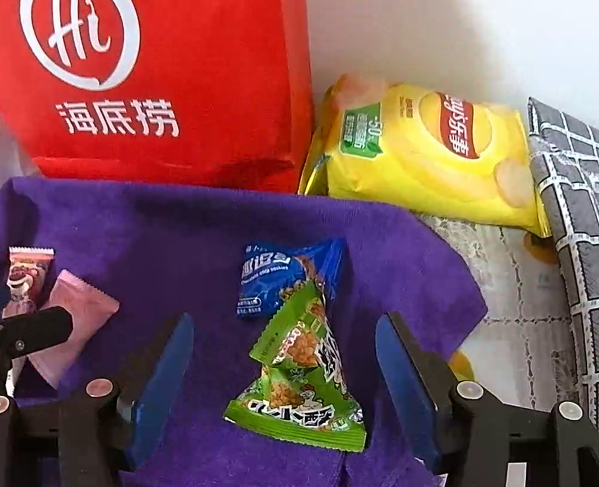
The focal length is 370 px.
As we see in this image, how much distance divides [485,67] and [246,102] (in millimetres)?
226

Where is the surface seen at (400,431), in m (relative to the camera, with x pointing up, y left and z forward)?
(-0.086, -0.046, 0.147)

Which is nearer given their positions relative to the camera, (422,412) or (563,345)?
(422,412)

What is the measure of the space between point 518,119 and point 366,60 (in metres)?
0.139

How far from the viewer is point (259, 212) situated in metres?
0.223

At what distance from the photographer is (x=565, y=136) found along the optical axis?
0.817 ft

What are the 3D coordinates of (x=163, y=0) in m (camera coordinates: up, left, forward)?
(0.105, 0.058, 0.125)

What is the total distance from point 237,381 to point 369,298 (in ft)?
0.287

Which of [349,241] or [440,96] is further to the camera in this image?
[440,96]

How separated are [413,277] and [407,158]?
8.0 centimetres

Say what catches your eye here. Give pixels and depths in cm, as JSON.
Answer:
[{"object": "red paper bag", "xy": [135, 15], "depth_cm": 13.2}, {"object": "green snack bag", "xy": [305, 371], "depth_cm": 14.6}, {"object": "yellow chip bag", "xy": [427, 151], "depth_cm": 22.6}, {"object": "towel", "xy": [170, 235], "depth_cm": 24.3}]

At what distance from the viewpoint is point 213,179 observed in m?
0.223

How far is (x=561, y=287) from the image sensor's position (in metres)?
0.213

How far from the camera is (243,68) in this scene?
15.4 centimetres

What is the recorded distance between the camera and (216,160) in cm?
21.0

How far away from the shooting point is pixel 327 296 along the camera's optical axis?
0.208 meters

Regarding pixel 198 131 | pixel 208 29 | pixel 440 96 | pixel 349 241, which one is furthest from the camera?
pixel 440 96

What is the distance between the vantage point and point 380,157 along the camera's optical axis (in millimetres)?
225
